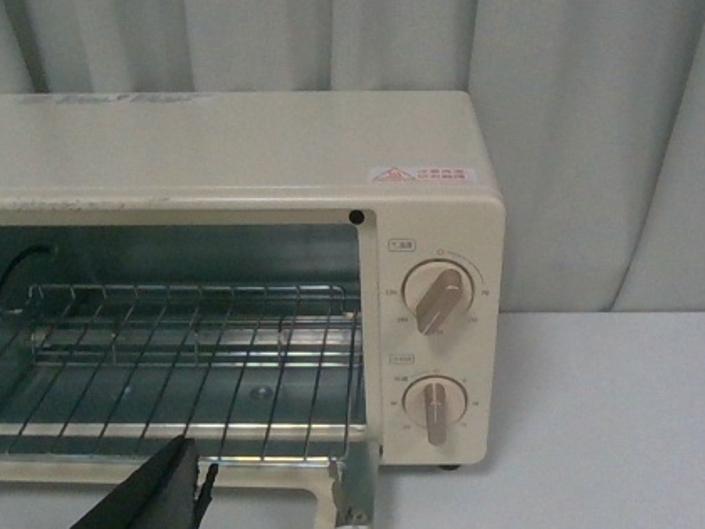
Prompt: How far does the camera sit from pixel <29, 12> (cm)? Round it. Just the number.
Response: 50

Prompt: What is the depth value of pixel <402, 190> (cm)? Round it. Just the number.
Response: 32

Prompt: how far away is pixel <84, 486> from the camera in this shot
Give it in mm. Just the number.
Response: 426

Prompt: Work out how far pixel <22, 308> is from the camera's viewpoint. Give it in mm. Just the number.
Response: 479

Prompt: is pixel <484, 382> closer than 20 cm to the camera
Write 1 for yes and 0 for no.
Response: 0

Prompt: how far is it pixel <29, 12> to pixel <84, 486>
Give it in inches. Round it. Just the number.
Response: 13

